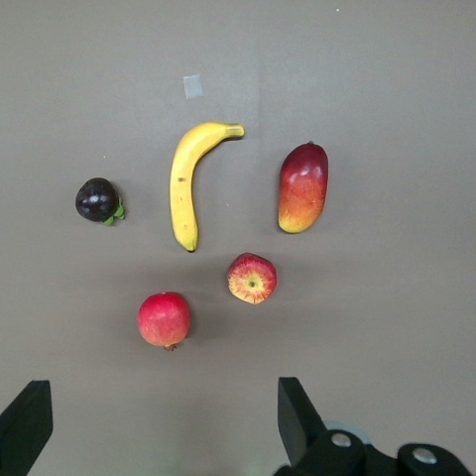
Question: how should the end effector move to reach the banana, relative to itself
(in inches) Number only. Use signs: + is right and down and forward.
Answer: (+1.1, -6.8, +14.7)

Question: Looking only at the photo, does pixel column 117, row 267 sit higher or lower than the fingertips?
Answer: higher

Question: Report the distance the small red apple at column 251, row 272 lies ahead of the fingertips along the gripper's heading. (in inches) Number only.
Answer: 14.0

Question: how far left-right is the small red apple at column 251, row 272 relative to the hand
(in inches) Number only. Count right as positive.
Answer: +3.5

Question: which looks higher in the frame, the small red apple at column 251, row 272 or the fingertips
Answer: the small red apple at column 251, row 272

